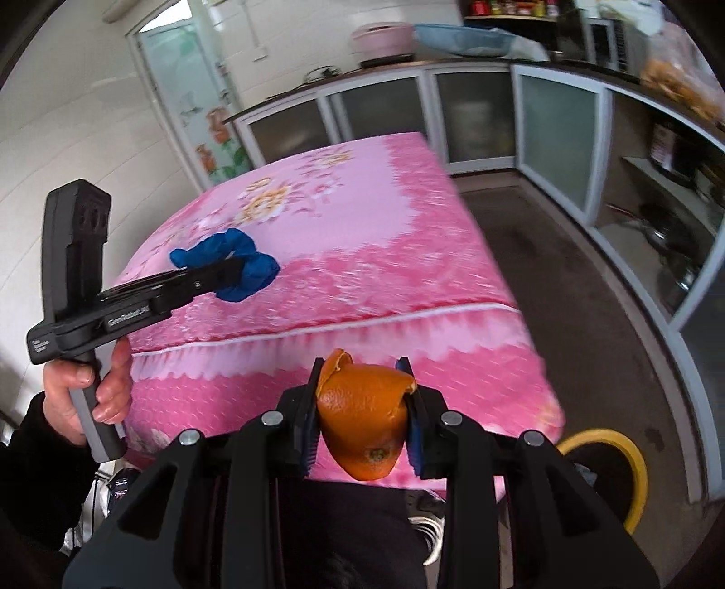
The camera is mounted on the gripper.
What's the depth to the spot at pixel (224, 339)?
about 290 millimeters
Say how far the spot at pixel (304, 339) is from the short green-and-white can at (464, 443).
I don't see the short green-and-white can anywhere in the frame.
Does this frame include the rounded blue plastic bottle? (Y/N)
N
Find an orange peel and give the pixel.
(367, 417)
